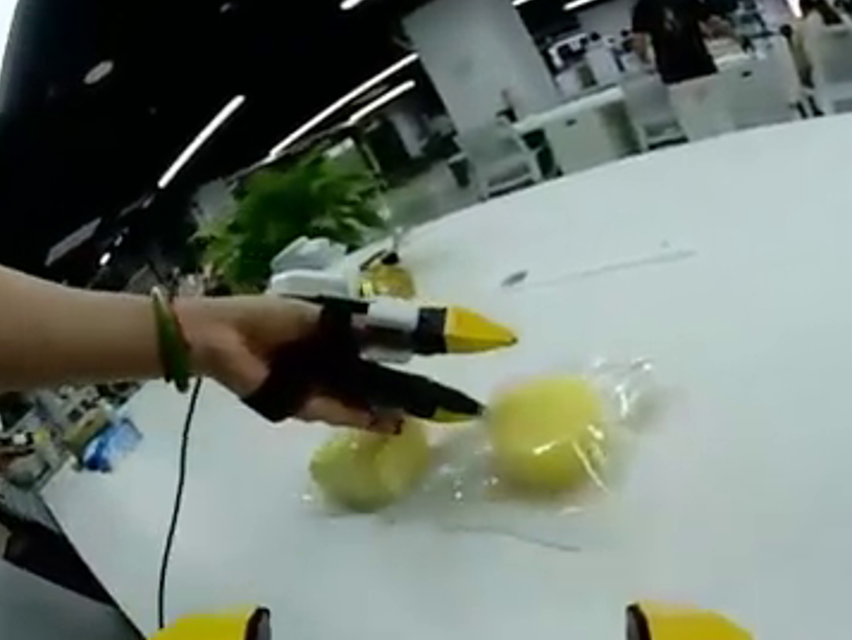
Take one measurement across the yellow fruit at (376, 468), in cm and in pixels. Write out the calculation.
Real span ≈ 10.6 cm
Edge pixels: (311, 478), (431, 461)
Span in pixels = √((431 − 311)² + (478 − 461)²) = 121 px
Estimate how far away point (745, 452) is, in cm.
26.0
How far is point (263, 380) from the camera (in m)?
0.325
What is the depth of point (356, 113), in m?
4.962
